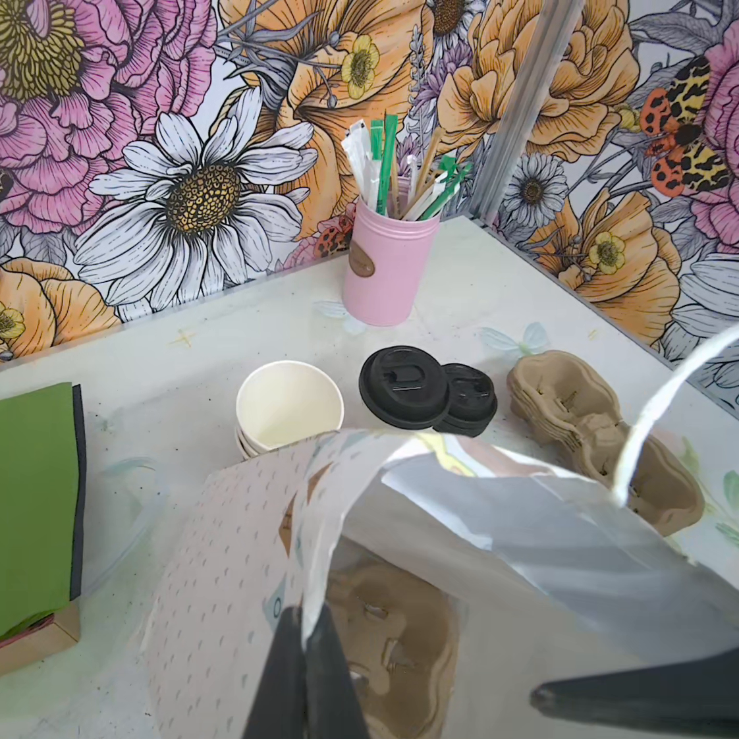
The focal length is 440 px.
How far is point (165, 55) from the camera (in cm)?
45.0
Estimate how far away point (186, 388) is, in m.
0.542
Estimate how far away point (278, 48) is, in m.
0.502
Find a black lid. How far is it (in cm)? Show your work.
Pixel: (404, 388)
Opposite edges: (359, 392), (447, 383)
Size in pixels = sqrt((447 - 359)**2 + (392 - 383)**2) = 88 px
Actual size ~ 8.2 cm
Distance from the camera = focal length * actual size / size in pixels = 440 * 8.2 / 88 = 41.0 cm
